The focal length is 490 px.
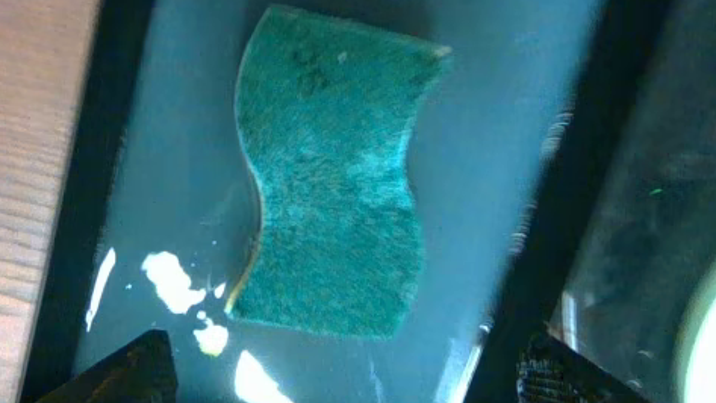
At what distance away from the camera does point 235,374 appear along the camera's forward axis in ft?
0.723

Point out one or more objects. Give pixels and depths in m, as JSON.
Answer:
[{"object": "sponge", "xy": [333, 168], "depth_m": 0.181}]

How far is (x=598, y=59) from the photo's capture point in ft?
0.671

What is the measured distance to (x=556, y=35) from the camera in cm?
20.9

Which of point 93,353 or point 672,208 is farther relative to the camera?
point 672,208

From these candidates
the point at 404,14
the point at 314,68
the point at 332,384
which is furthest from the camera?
the point at 332,384

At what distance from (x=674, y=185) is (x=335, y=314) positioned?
0.172 m

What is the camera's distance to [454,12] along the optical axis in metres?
0.199

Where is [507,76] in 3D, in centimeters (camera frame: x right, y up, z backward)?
(6.4, 5.3, -20.9)

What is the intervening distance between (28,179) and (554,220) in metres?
0.215

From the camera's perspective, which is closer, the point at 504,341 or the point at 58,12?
the point at 58,12

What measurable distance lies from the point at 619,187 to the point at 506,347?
91 millimetres

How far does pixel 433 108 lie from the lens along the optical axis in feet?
0.678

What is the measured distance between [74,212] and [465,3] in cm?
17.2

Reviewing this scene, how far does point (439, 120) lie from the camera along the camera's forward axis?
8.20 inches

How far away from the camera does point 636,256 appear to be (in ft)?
0.790

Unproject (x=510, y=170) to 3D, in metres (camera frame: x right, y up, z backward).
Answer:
(0.068, 0.014, -0.220)

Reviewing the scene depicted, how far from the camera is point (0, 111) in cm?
17.8
